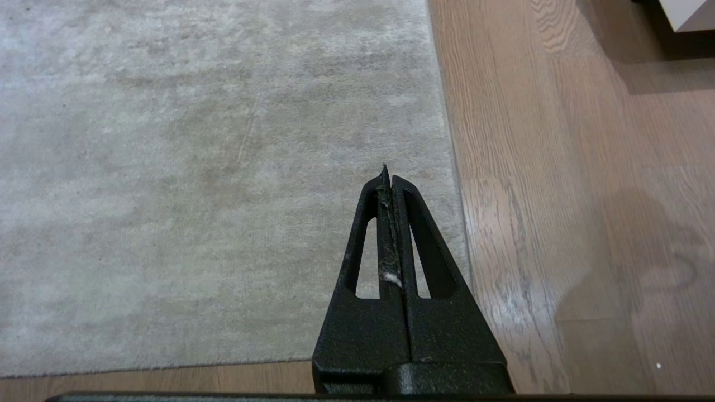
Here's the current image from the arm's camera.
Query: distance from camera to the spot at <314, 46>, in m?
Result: 0.911 meters
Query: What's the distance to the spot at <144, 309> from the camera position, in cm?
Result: 70.8 centimeters
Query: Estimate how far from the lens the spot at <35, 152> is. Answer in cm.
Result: 83.8 centimeters
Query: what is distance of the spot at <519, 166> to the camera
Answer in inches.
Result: 30.7 inches
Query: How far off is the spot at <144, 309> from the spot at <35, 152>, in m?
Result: 0.485 meters
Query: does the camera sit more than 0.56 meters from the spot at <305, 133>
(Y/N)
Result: Y
